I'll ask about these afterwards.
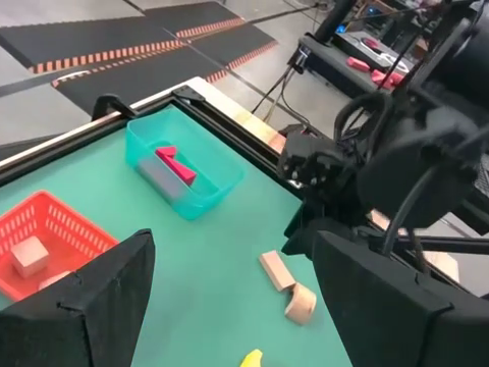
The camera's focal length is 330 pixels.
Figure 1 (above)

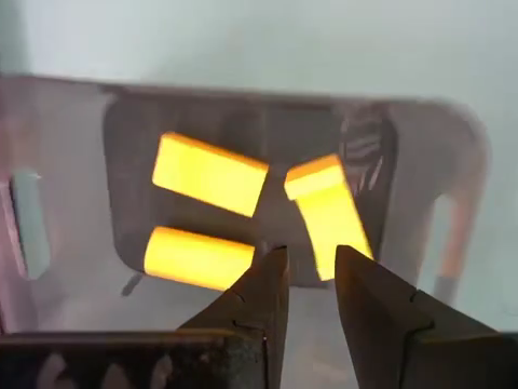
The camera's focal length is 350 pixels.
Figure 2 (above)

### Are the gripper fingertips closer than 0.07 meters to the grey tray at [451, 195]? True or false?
false

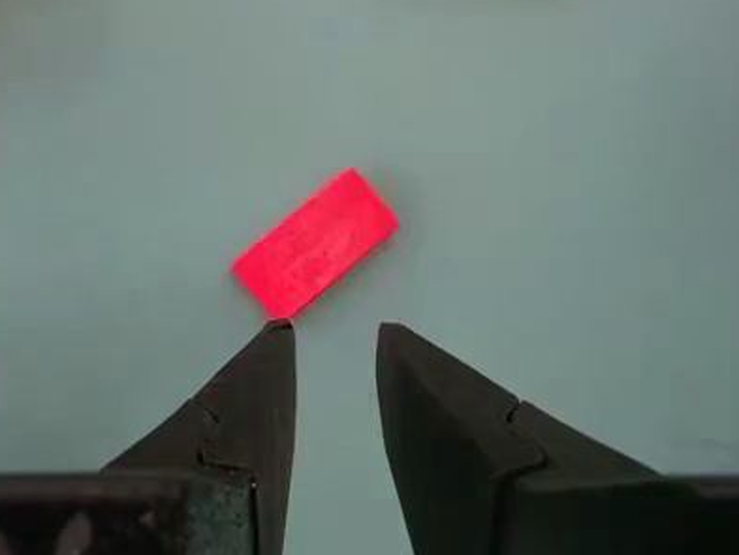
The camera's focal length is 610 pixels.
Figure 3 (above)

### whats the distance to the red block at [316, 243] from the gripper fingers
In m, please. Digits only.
0.120

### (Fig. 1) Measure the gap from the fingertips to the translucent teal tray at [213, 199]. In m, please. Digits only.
0.407

